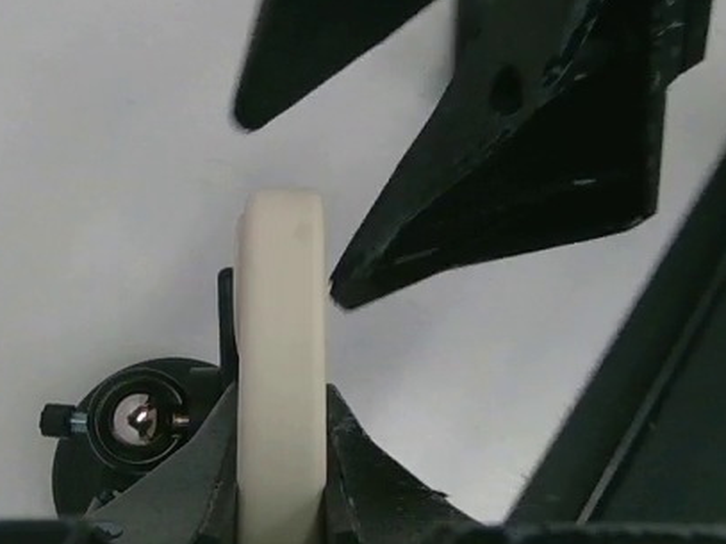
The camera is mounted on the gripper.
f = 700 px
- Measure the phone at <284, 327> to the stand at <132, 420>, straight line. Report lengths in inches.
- 3.5 inches
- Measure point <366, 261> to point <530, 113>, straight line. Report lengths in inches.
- 2.2 inches
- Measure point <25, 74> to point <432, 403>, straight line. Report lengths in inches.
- 11.9 inches
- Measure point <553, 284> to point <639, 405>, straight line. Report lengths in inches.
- 3.1 inches
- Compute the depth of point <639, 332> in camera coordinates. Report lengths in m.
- 0.406 metres
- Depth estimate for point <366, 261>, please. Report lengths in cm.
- 17.4 centimetres
